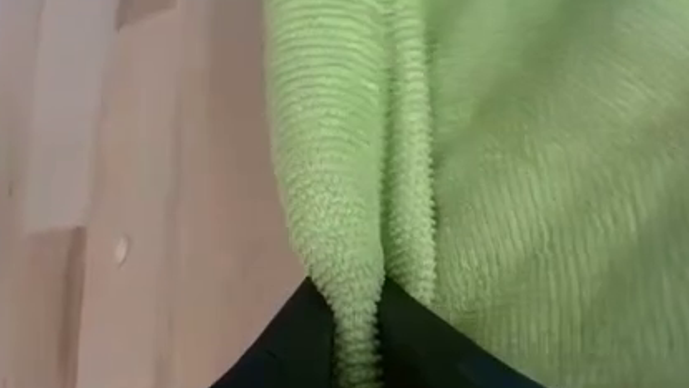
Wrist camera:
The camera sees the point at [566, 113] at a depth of 4 in.
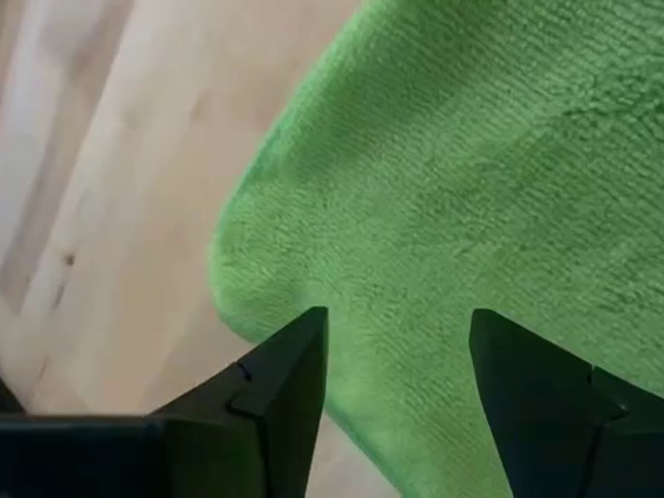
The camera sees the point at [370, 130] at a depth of 5 in.
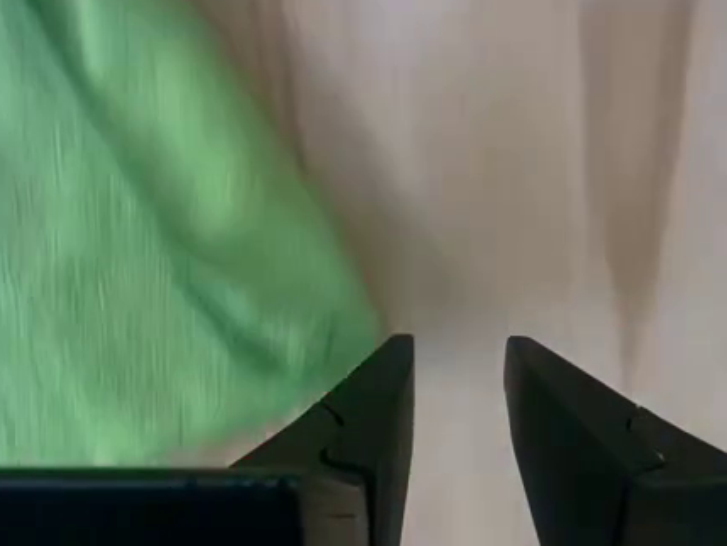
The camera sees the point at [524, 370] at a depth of 3 in.
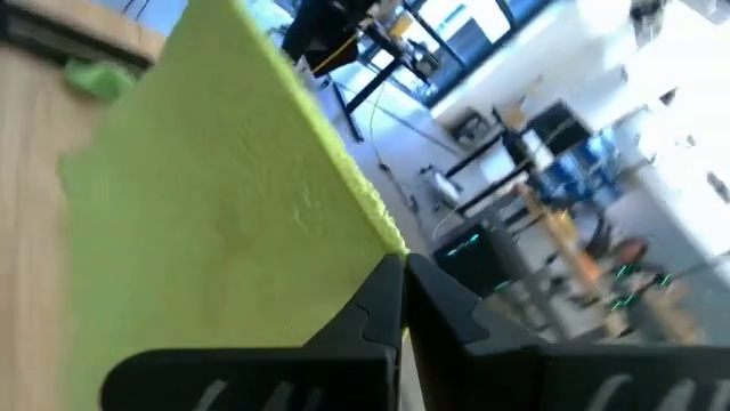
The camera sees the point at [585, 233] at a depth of 132 in.
